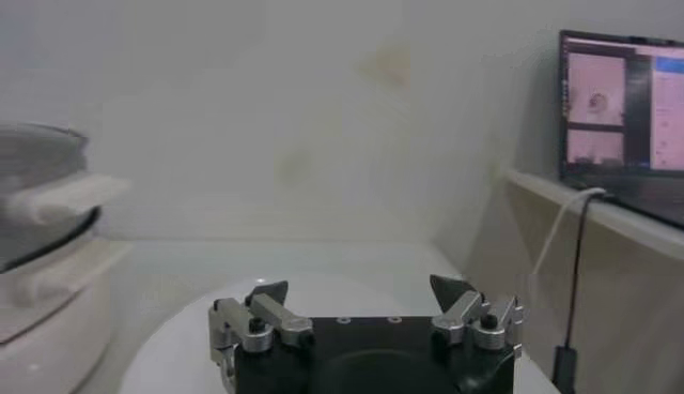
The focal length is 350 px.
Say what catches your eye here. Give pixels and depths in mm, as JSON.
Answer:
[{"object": "empty white plate", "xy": [322, 294], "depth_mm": 493}]

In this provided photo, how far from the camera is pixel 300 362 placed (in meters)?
0.134

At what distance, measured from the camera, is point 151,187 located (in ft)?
1.978

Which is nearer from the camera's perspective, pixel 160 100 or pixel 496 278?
pixel 160 100

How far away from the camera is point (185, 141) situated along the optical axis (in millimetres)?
588

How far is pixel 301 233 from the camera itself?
2.179 ft

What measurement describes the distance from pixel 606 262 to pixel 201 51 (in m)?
0.899

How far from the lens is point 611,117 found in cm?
62.5

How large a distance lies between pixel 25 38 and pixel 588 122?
0.911m

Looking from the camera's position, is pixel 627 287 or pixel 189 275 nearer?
pixel 189 275

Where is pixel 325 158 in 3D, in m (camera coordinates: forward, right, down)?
(0.631, -0.035, -0.080)

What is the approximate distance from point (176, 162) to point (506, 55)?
60.6 centimetres

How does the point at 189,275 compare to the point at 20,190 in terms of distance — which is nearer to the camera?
the point at 20,190

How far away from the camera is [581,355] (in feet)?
2.733

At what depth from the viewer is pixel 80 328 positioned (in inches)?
12.75

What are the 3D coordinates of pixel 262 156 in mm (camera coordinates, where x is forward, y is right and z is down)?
(613, -143, -81)

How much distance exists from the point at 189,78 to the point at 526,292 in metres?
0.798

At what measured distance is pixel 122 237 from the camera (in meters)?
0.620
